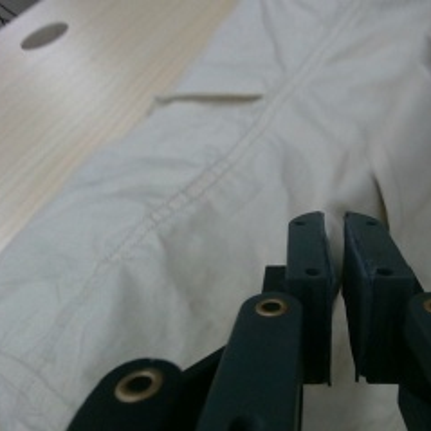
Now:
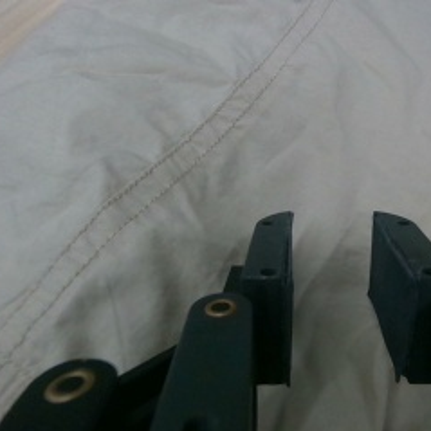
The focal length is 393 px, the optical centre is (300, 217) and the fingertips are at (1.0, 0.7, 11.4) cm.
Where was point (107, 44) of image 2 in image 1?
[120, 172]
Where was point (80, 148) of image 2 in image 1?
[98, 241]
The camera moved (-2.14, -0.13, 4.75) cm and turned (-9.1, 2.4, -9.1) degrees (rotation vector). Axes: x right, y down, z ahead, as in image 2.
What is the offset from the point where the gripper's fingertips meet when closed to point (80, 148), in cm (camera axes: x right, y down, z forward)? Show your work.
Same point in image 1: (98, 241)
Lens distortion: small
Corrected for the turn = (98, 241) rotated by (9.1, -2.4, 9.1) degrees = (78, 144)
Disparity in y = 144 - 148 = -4 px, too small to triangulate
Estimated depth: about 15.5 cm
Right of the camera = (x - centre x) * depth / focal length = (80 - 300) * 15.5 / 393 = -8.7 cm
Down from the camera = (y - centre y) * depth / focal length = (148 - 217) * 15.5 / 393 = -2.7 cm
Offset = (right, down, depth) - fingertips = (-8.7, -2.7, 15.5) - (1.0, 0.7, 11.4) = (-9.7, -3.4, 4.1) cm
Between the fingers? no
